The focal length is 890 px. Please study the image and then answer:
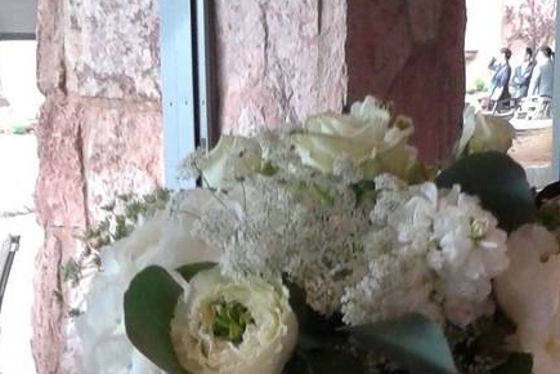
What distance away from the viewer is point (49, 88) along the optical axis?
2147mm

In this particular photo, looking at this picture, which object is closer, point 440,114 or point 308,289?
point 308,289

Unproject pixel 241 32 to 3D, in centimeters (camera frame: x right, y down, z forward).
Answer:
(-8, -31, 179)

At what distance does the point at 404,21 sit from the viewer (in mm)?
1759

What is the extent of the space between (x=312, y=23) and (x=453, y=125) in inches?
18.0

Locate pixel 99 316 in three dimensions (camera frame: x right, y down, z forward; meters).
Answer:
(-0.10, 0.07, 0.50)

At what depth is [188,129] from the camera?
190 cm

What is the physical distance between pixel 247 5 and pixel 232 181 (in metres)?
1.28

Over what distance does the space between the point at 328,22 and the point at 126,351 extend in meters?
1.24

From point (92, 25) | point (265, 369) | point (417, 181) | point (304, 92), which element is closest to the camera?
point (265, 369)

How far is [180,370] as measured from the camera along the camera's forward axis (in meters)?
0.46

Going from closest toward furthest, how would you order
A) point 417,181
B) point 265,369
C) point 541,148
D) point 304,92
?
point 265,369 < point 417,181 < point 304,92 < point 541,148

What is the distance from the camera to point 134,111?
2.02 meters

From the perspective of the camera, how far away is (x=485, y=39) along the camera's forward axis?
128 inches

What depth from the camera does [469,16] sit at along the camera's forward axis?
198cm

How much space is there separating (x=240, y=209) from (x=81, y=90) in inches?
66.0

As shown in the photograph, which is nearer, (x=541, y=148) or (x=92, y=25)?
(x=92, y=25)

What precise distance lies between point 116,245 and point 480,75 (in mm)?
2484

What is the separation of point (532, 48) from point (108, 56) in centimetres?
222

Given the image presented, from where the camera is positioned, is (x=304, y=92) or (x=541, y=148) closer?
(x=304, y=92)

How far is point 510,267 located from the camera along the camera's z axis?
1.62 ft

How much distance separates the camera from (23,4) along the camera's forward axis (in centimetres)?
236

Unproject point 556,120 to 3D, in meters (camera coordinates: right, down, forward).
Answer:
(1.00, -0.24, 3.21)
